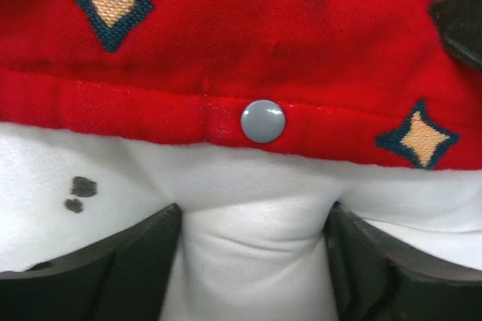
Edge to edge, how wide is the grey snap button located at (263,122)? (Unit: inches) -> ~0.6 in
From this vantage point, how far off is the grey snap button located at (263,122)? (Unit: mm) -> ~100 mm
